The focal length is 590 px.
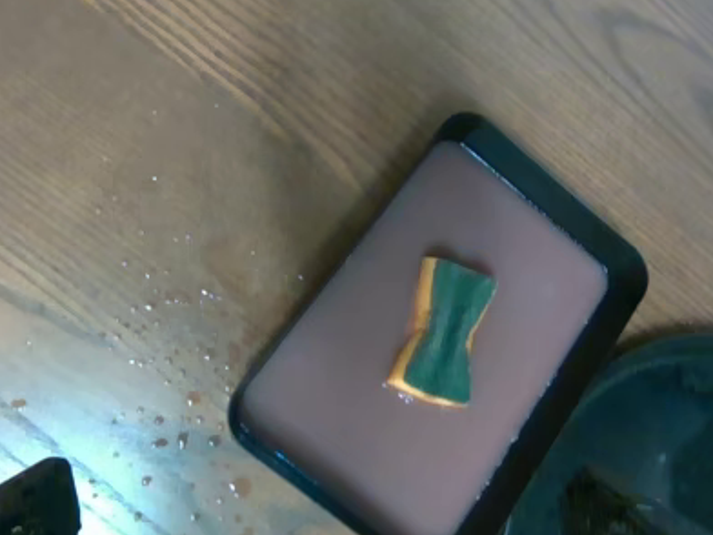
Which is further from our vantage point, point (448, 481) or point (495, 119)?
point (495, 119)

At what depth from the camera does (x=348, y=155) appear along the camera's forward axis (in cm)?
42.7

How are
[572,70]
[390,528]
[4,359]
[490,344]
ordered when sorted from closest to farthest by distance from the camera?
1. [4,359]
2. [390,528]
3. [490,344]
4. [572,70]

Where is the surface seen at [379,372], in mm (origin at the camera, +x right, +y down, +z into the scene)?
(15, 72, 405)

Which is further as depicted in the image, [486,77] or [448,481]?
[486,77]

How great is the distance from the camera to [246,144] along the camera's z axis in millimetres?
409

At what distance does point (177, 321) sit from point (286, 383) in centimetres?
8.2

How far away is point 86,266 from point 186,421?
0.387 ft

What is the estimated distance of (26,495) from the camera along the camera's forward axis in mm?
76

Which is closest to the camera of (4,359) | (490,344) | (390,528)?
(4,359)

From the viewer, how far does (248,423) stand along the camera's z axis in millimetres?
377

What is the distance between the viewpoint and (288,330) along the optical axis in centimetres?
39.3

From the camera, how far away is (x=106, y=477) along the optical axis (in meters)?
0.35

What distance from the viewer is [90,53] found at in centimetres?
39.0

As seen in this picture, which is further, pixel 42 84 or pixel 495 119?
pixel 495 119

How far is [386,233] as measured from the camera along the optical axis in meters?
0.42

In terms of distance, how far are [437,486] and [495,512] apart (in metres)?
0.04

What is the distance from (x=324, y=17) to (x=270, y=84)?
6.9 centimetres

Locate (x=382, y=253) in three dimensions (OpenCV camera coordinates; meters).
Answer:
(0.018, -0.009, 0.418)

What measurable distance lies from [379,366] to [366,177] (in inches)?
5.30

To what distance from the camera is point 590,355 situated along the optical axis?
44.2 centimetres

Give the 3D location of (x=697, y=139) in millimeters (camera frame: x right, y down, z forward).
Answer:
(282, -106, 508)

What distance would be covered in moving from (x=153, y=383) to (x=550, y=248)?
0.30 m
